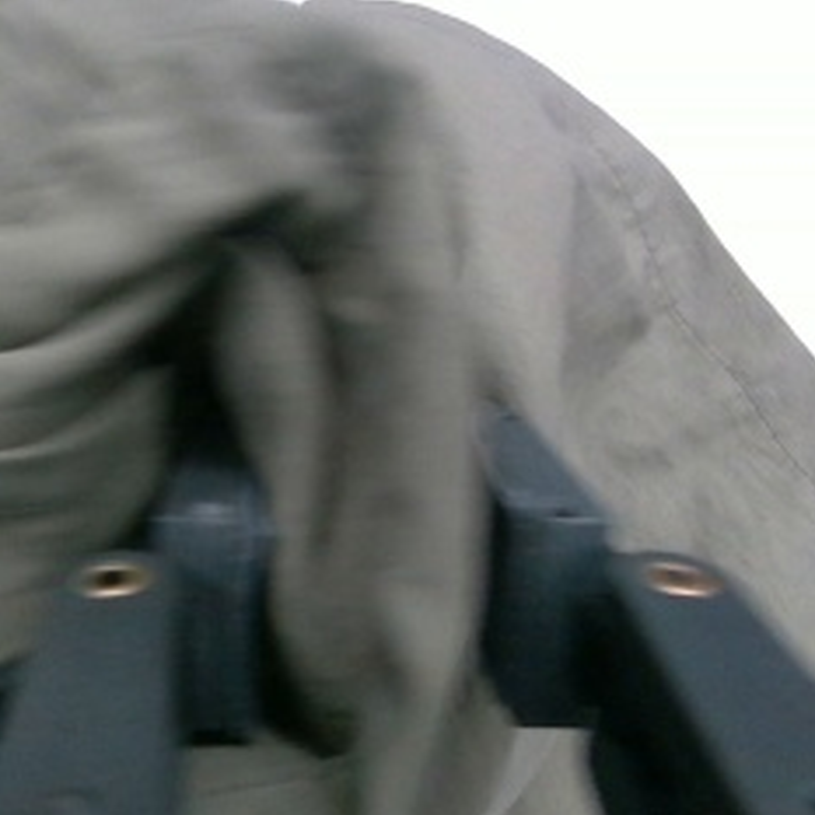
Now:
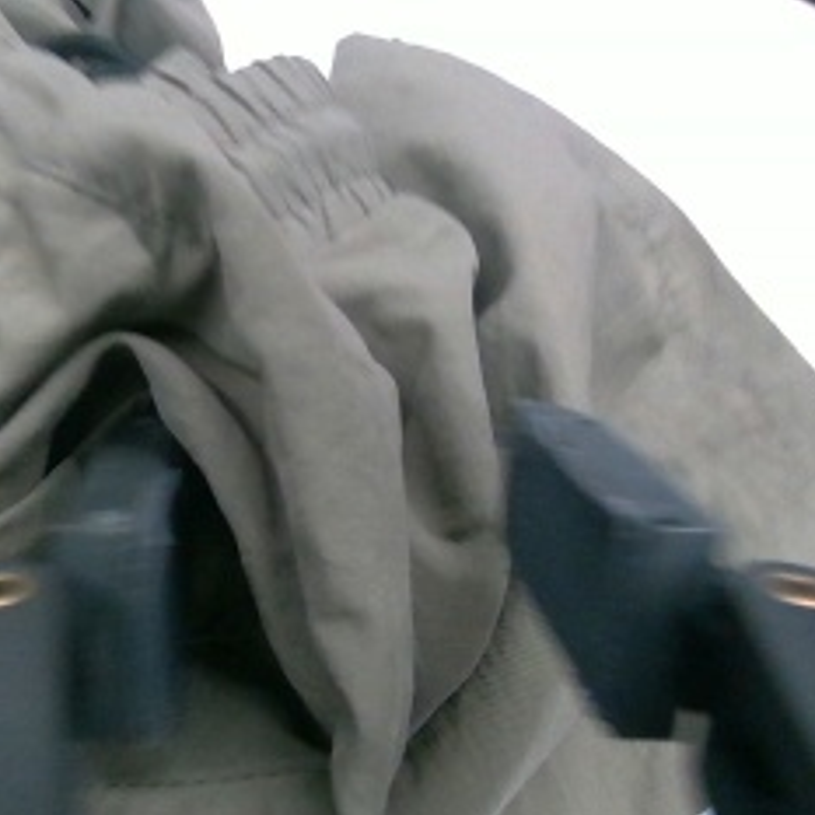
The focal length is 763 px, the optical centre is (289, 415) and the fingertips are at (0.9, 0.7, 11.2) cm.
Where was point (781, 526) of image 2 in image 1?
[770, 522]
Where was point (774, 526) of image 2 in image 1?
[763, 522]
